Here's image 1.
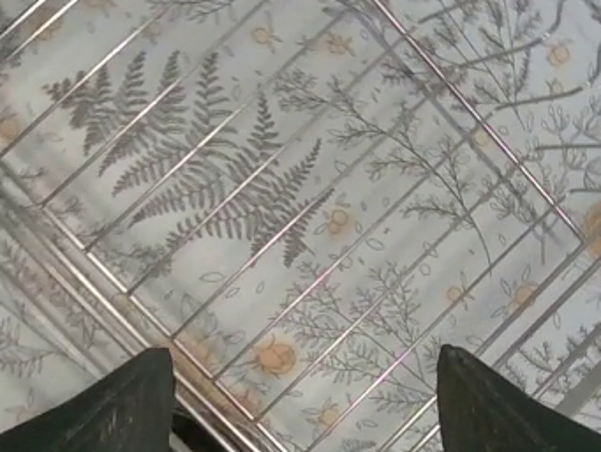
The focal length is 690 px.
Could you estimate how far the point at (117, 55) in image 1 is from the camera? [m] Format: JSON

{"result_m": 0.369}

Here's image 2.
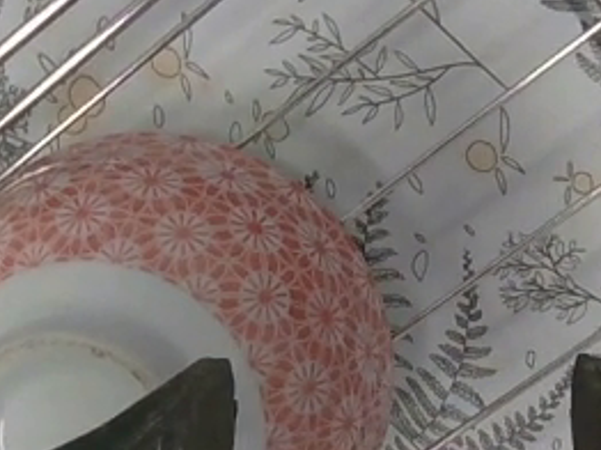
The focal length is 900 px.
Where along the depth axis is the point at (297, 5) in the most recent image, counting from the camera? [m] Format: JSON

{"result_m": 0.241}

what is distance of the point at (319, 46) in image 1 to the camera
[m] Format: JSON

{"result_m": 0.383}

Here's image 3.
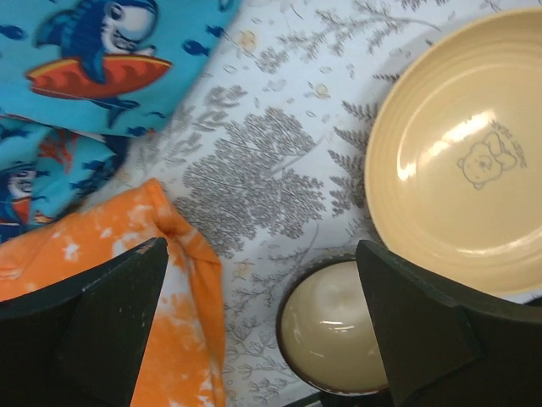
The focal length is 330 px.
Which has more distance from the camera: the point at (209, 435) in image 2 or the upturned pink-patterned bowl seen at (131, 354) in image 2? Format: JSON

{"result": "upturned pink-patterned bowl seen at (131, 354) in image 2"}

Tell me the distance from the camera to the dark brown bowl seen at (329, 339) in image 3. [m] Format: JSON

{"result_m": 0.275}

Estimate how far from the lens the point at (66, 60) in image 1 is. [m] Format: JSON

{"result_m": 0.365}

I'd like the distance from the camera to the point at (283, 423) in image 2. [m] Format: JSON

{"result_m": 0.183}

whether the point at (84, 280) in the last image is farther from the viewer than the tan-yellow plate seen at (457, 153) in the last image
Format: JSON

{"result": false}

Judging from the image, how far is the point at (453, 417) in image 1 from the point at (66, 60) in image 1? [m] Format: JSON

{"result_m": 0.304}

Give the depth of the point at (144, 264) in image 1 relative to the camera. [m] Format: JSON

{"result_m": 0.365}

